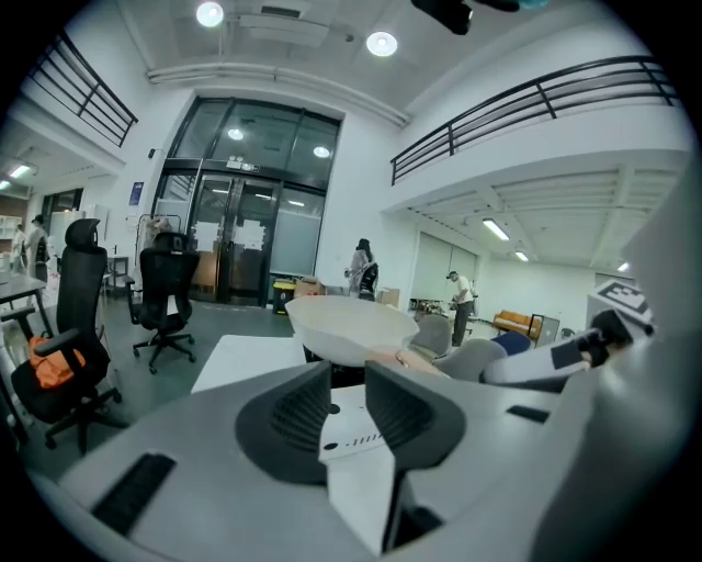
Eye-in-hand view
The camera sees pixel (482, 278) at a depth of 493 cm.
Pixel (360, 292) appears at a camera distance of 223 cm.
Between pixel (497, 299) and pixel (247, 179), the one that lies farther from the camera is pixel (497, 299).
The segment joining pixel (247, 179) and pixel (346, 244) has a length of 224 cm.
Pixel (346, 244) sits 308 cm from the camera.
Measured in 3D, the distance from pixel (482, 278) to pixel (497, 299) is 90 cm.
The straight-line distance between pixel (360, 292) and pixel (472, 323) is 455 cm.
